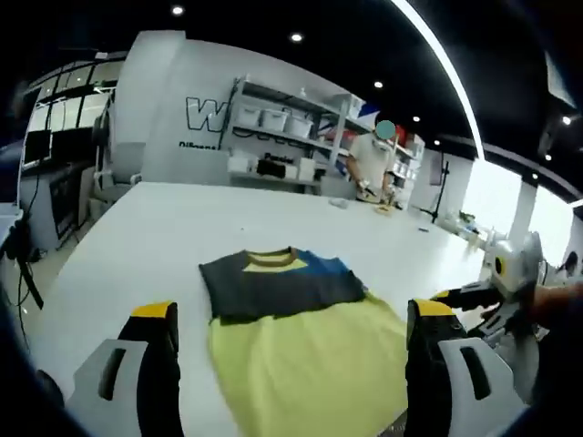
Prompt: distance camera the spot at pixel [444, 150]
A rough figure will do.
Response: 173 in.

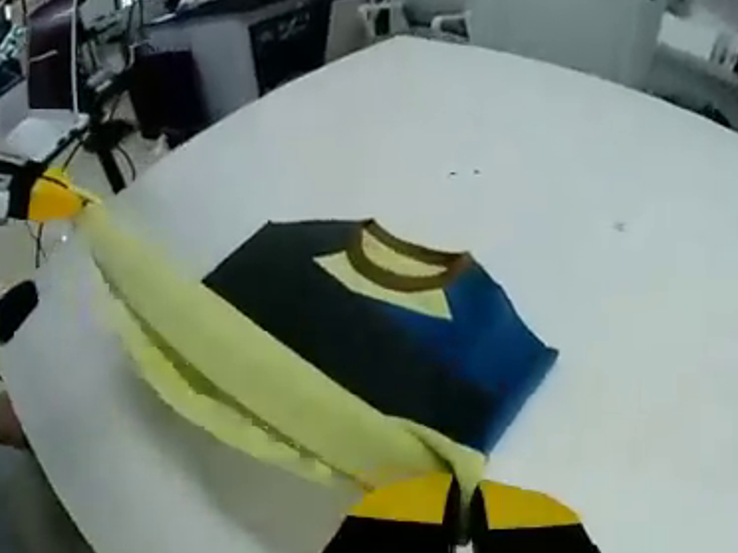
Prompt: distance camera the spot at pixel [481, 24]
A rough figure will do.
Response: 80 in.

